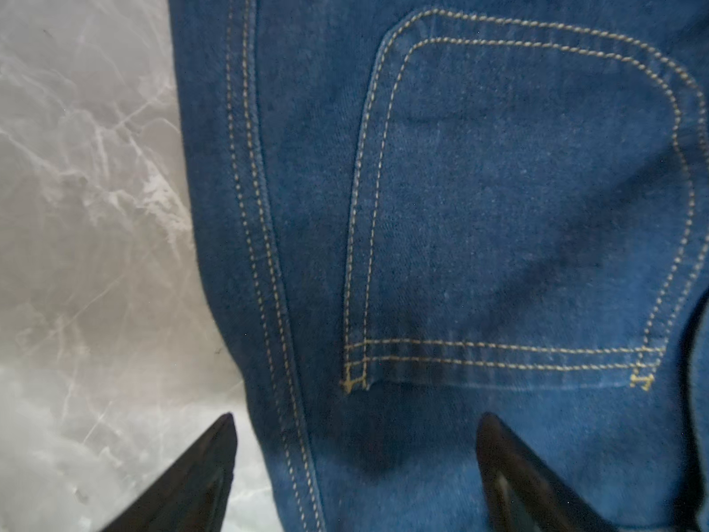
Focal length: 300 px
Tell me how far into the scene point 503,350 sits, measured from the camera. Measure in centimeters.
approximately 10.8 centimeters

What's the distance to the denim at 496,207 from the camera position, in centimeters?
approximately 10.3 centimeters

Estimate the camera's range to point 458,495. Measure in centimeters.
approximately 12.1 centimeters

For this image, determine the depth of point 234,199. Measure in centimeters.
approximately 11.6 centimeters

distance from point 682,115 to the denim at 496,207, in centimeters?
approximately 6.8 centimeters

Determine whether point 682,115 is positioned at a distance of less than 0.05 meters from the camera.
no

